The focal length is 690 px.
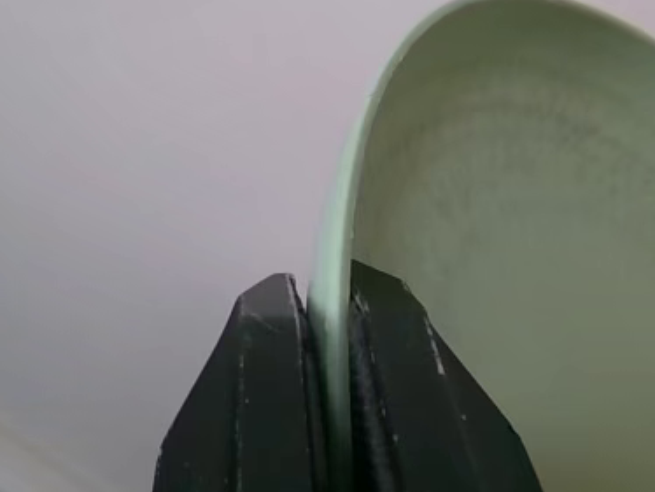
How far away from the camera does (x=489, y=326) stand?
0.449 ft

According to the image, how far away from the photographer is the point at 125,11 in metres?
0.750

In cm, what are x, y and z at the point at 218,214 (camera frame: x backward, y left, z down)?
(-86.0, 13.9, -3.9)

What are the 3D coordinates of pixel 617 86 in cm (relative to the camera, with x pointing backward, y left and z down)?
(-18.2, -7.2, -4.0)

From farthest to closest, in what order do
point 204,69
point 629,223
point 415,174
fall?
1. point 204,69
2. point 629,223
3. point 415,174

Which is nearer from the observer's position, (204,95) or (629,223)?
(629,223)

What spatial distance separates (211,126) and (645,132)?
653mm

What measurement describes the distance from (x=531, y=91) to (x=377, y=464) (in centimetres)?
12.3

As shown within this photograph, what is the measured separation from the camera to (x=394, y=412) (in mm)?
65

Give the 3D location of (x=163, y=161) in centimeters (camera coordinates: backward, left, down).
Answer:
(-83.0, 20.1, -10.3)

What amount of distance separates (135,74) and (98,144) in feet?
0.356

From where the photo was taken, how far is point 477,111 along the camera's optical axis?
0.497 ft

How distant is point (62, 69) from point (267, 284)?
0.799 metres

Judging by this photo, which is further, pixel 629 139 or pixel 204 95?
pixel 204 95

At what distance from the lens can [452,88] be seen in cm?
14.5

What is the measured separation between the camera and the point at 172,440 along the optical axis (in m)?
0.065

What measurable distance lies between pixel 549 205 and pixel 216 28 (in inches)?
25.55

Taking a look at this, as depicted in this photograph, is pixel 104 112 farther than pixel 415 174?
Yes

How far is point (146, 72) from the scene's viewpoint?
777 mm

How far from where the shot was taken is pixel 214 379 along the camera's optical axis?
0.228 feet

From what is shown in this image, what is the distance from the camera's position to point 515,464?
0.066 meters

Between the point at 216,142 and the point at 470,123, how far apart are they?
2.238 ft

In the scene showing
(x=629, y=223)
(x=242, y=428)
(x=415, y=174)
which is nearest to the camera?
(x=242, y=428)
